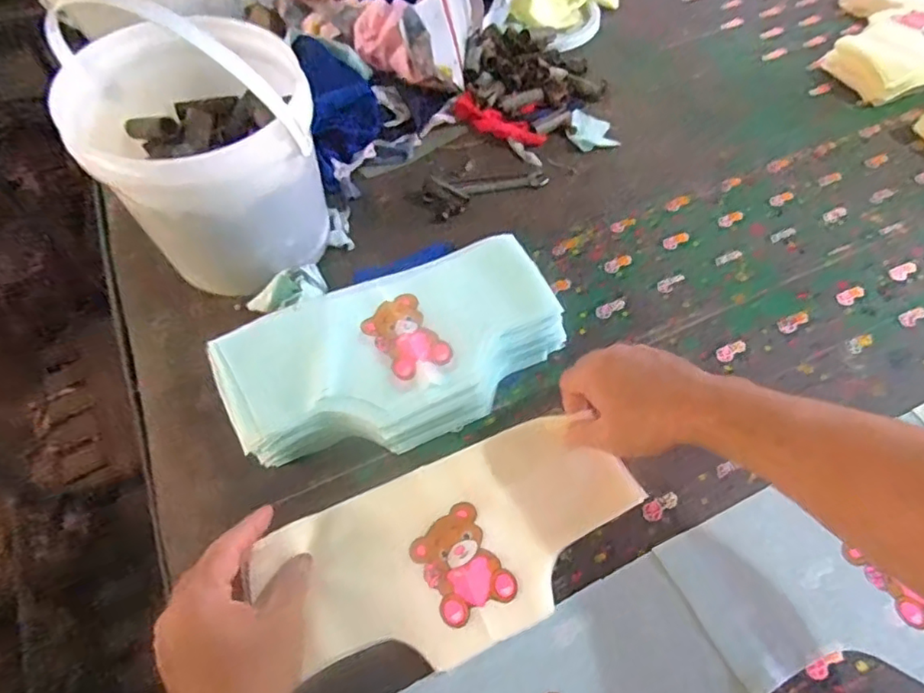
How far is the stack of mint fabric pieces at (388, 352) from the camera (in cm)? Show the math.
Endpoints: (229, 420), (562, 309)
Physical span ≈ 31.8 cm
Apparent span = √((562 - 229)² + (420 - 309)²) = 351 px
Focal length ≈ 590 px
Depth = focal length × physical span / apparent span = 590 × 31.8 / 351 = 53.5 cm
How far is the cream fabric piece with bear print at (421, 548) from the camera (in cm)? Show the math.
Endpoints: (308, 637), (645, 491)
Physical span ≈ 28.6 cm
Apparent span = √((645 - 308)² + (637 - 491)²) = 367 px
Depth = focal length × physical span / apparent span = 590 × 28.6 / 367 = 46.0 cm
